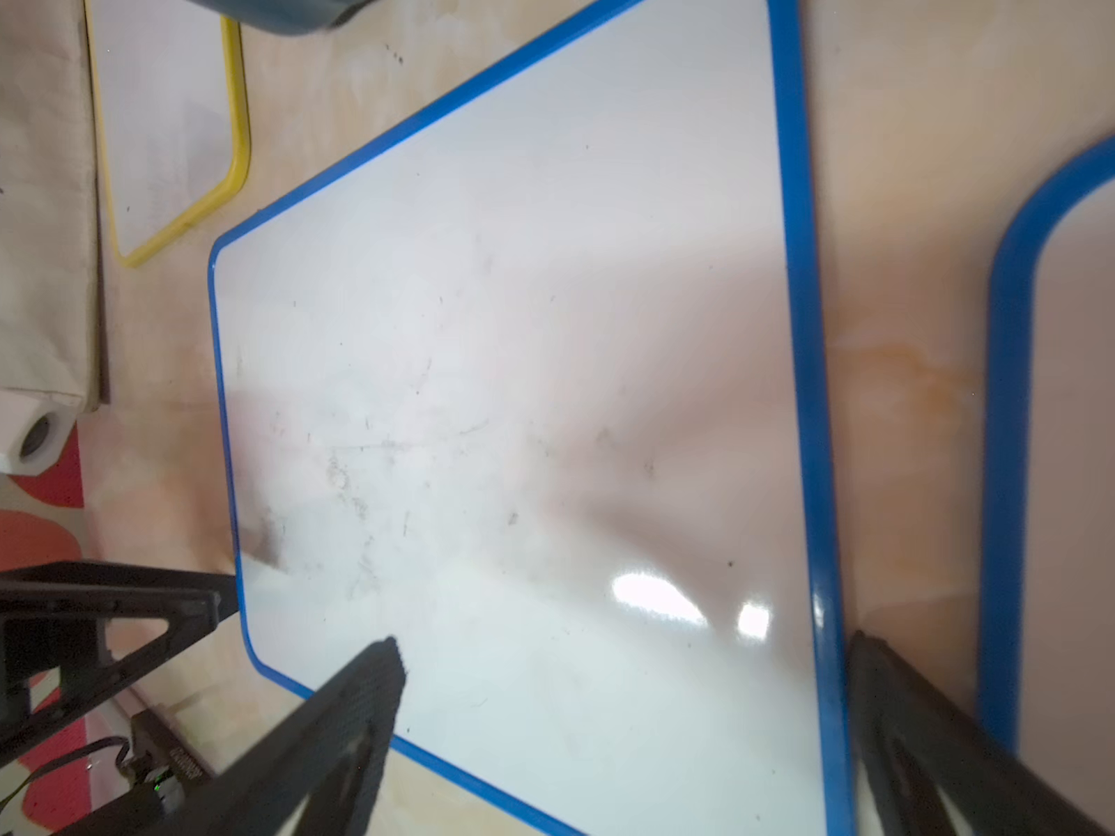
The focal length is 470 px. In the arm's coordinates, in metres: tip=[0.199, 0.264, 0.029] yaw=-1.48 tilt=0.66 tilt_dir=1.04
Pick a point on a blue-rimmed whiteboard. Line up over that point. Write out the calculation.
Blue-rimmed whiteboard: at (520, 329)
Spot straight below the gripper: (671, 619)
Error right in the image ≈ -0.049 m
Error up in the image ≈ 0.069 m
Image right, in the arm's axes = (cos(yaw), sin(yaw)) = (cos(-1.48), sin(-1.48)) = (0.091, -0.996)
Image up, in the arm's axes = (-sin(yaw), cos(yaw)) = (0.996, 0.091)
Move = error right × image right + error up × image up = -0.049 × (0.091, -0.996) + 0.069 × (0.996, 0.091) = (0.064, 0.055) m
Target = tip + move = (0.199, 0.264) + (0.064, 0.055) = (0.263, 0.319) m
Length of the move = √(0.064² + 0.055²) = 0.084 m
Lined up before moving (within 0.02 m)? 0.084 ≥ 0.02, so no
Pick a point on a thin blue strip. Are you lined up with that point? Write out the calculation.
Thin blue strip: at (1008, 355)
Spot straight below the gripper: (671, 619)
Error right in the image ≈ 0.061 m
Error up in the image ≈ 0.062 m
Image right, in the arm's axes = (cos(yaw), sin(yaw)) = (cos(-1.48), sin(-1.48)) = (0.091, -0.996)
Image up, in the arm's axes = (-sin(yaw), cos(yaw)) = (0.996, 0.091)
Move = error right × image right + error up × image up = 0.061 × (0.091, -0.996) + 0.062 × (0.996, 0.091) = (0.067, -0.055) m
Target = tip + move = (0.199, 0.264) + (0.067, -0.055) = (0.266, 0.209) m
Length of the move = √(0.067² + (-0.055)²) = 0.087 m
Lined up (within 0.02 m)? 0.087 ≥ 0.02, so no
